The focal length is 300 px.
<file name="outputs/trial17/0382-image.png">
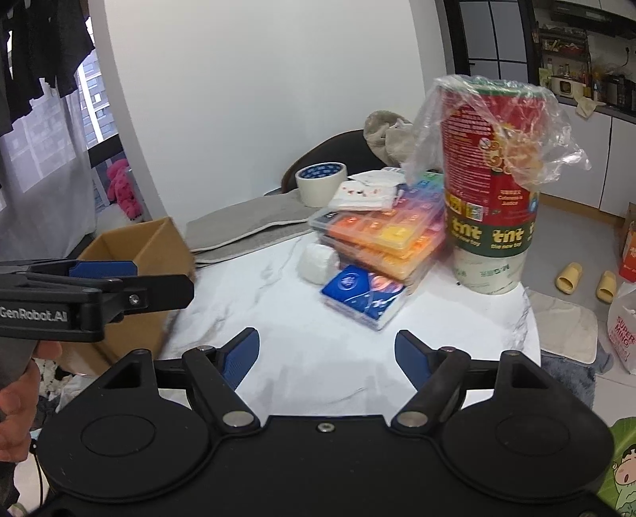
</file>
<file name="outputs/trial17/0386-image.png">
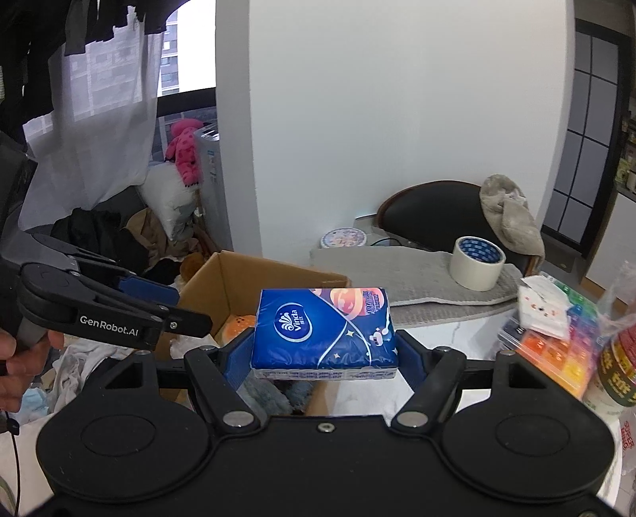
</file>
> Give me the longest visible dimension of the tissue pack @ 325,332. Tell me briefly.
At its longest, the tissue pack @ 325,332 measures roughly 6.3 cm.
